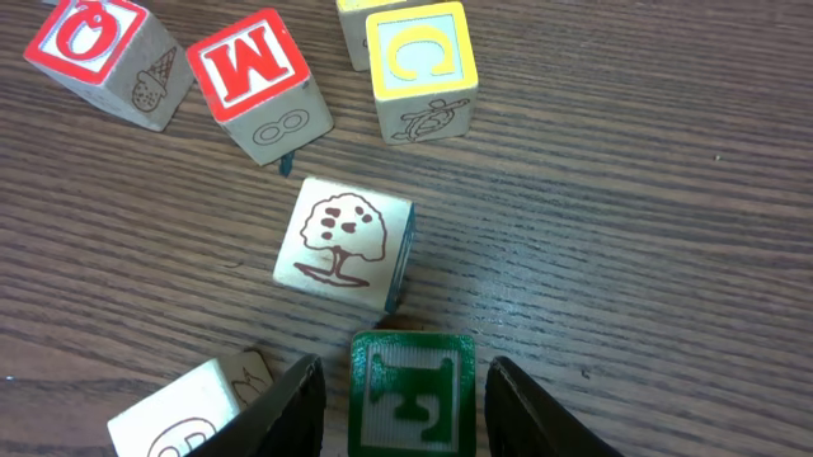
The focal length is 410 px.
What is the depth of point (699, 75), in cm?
14.5
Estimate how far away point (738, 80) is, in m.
0.144
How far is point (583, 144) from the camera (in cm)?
14.1
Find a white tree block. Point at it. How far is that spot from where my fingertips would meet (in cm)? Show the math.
Where the fingertips would meet: pixel (402, 377), depth ≈ 9.5 cm
White tree block: pixel (344, 235), depth ≈ 10.6 cm
Ahead = object depth - fingertip depth = 10.6 - 9.5 = 1.1 cm
Right of the fingertips ≈ -1.5 cm
Down from the fingertips ≈ -3.3 cm
Straight-line distance = sqrt(ahead^2 + right^2 + down^2) = sqrt(1.1^2 + (-1.5)^2 + (-3.3)^2) = 3.8 cm
